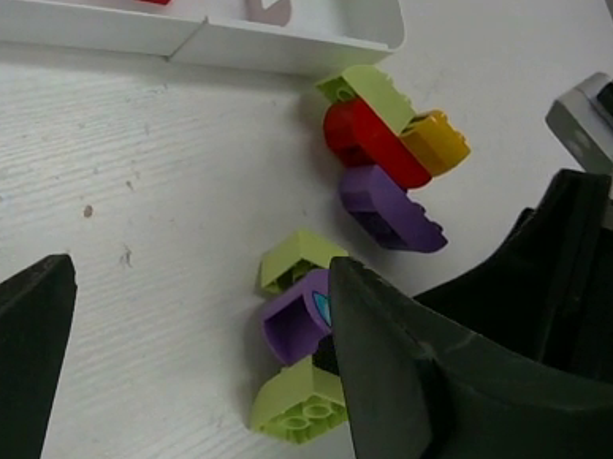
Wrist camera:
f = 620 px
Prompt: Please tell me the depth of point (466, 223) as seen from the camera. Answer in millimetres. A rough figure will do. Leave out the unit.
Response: 431

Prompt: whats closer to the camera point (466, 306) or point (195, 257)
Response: point (466, 306)

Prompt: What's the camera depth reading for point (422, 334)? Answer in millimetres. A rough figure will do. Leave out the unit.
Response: 98

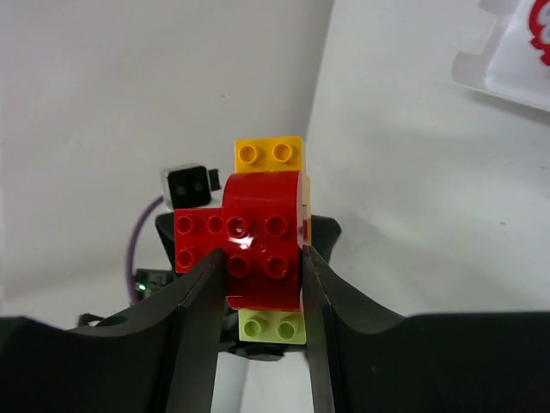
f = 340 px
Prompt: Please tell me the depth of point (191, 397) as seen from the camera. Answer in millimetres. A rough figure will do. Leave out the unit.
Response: 82

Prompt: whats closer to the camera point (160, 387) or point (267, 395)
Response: point (160, 387)

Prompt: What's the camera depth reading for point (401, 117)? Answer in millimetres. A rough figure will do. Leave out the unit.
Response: 393

